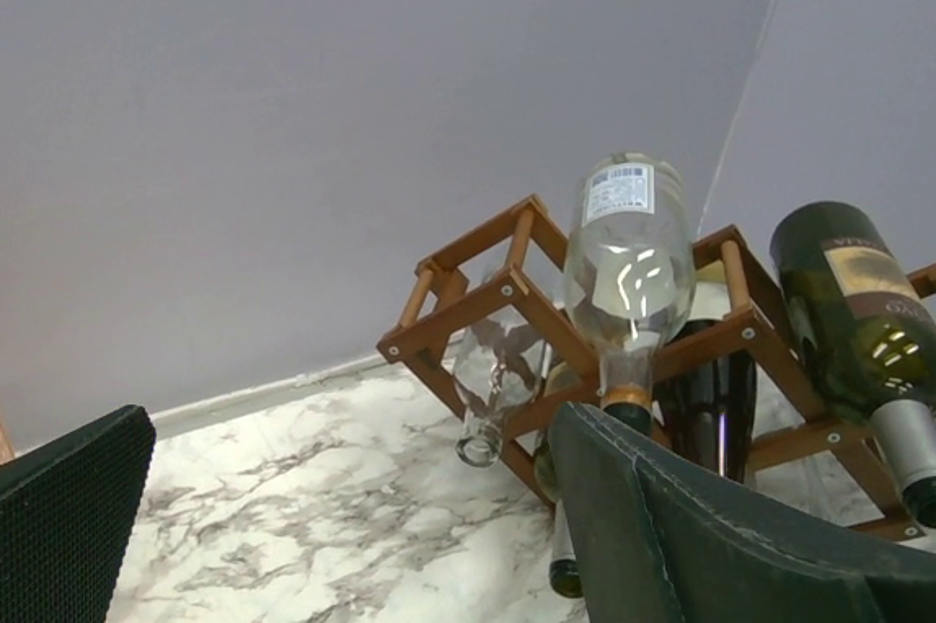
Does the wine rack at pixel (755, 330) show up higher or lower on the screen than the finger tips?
higher

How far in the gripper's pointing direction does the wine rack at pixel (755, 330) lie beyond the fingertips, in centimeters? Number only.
20.3

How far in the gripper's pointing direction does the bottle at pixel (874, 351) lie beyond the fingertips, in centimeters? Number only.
16.8

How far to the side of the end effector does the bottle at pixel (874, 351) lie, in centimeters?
right: 29.3

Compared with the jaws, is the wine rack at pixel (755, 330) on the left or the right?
right

